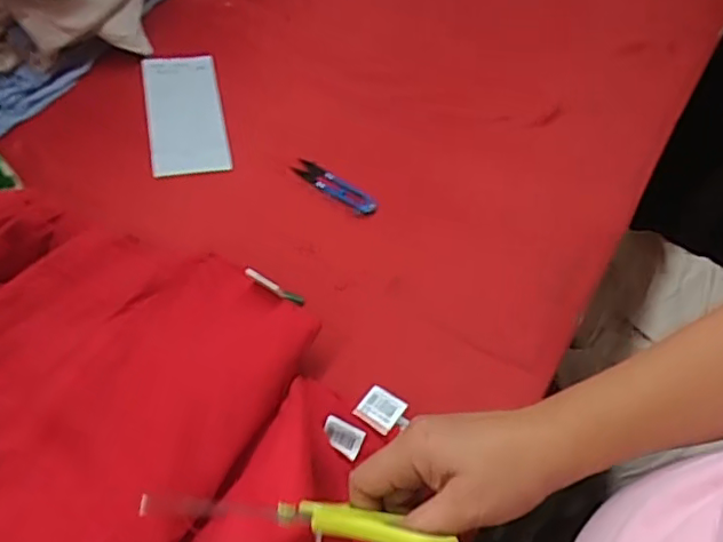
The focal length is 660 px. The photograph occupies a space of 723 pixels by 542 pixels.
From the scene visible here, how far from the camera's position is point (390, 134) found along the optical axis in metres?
0.758

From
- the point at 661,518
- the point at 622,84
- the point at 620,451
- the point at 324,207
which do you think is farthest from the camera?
the point at 622,84

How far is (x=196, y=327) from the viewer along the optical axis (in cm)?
52.6

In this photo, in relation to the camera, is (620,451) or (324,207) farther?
(324,207)

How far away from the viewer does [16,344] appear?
49.3 cm

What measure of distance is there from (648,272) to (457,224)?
382mm

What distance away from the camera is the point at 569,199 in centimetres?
74.9

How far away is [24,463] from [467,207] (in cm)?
46.7

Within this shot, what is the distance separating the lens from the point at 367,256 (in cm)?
65.3

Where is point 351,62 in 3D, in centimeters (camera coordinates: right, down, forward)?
(-1.2, -25.3, 79.8)

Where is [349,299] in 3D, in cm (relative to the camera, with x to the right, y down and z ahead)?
(-1.1, 2.7, 62.4)

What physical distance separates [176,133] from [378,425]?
39.1cm

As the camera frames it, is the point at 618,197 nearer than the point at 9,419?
No

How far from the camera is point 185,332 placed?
52.2cm

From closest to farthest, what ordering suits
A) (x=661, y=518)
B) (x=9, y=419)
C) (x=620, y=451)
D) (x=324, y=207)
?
(x=661, y=518), (x=620, y=451), (x=9, y=419), (x=324, y=207)

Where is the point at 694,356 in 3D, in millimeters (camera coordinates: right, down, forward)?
(196, 50, 388)

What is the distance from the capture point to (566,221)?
742mm

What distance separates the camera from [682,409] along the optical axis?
0.381 m

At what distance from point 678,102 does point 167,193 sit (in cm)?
66.5

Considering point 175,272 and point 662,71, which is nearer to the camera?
point 175,272

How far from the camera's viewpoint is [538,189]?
2.416 ft

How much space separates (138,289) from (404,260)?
0.838 ft

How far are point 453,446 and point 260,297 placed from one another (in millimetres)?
229
